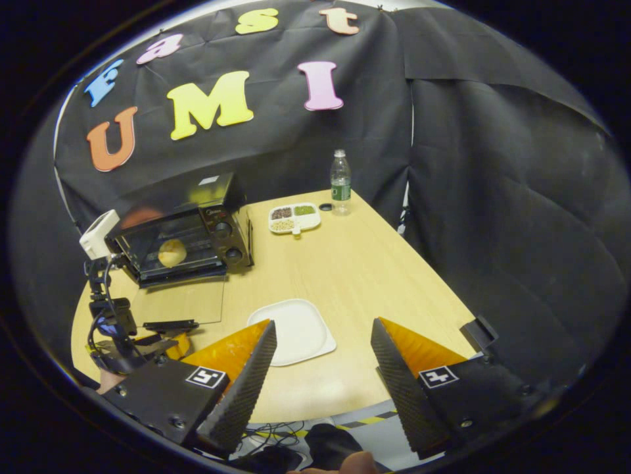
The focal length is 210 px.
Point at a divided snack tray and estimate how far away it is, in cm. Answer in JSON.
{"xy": [292, 219], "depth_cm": 62.5}
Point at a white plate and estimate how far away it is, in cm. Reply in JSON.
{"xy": [304, 336], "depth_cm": 33.7}
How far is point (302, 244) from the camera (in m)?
0.55
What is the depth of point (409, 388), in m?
0.06
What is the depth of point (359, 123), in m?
0.81
